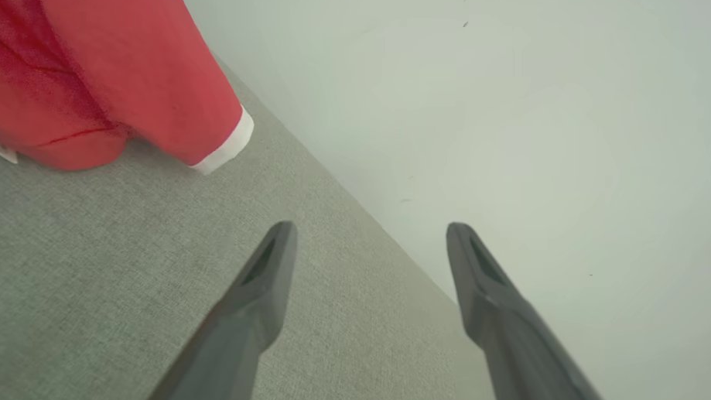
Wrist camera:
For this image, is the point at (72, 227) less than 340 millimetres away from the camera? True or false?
True.
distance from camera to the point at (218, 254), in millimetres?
It's 231 millimetres away.
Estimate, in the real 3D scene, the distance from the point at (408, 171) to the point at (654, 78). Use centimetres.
Close to 40.9 centimetres.
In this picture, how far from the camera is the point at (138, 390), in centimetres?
About 15.7 centimetres from the camera.
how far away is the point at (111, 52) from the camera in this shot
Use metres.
The camera is 0.174 metres from the point at (111, 52).
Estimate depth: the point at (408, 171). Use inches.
It's about 25.8 inches away.
